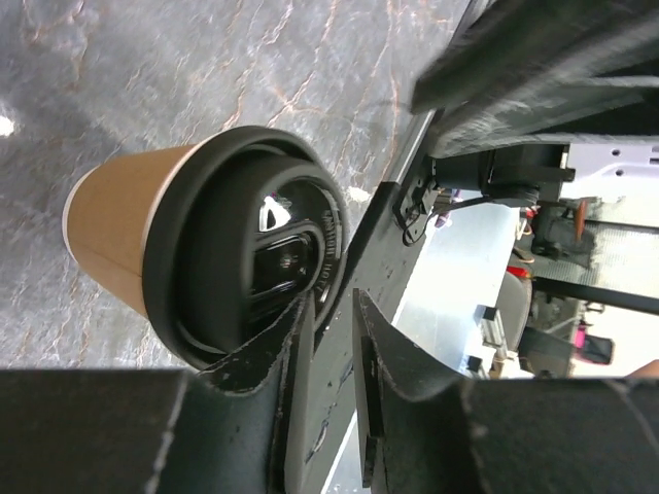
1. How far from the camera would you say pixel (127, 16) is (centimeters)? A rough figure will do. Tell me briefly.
18 centimeters.
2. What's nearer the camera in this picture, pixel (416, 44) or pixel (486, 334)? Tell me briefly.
Pixel (416, 44) is closer to the camera.
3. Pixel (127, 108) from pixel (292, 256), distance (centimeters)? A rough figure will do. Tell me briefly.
approx 12 centimeters
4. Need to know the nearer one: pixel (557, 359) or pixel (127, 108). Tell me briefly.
Pixel (127, 108), I think.
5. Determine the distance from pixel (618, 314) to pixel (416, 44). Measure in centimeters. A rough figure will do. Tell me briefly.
It comes to 418 centimeters.
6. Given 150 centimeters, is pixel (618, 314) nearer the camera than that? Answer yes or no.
No.
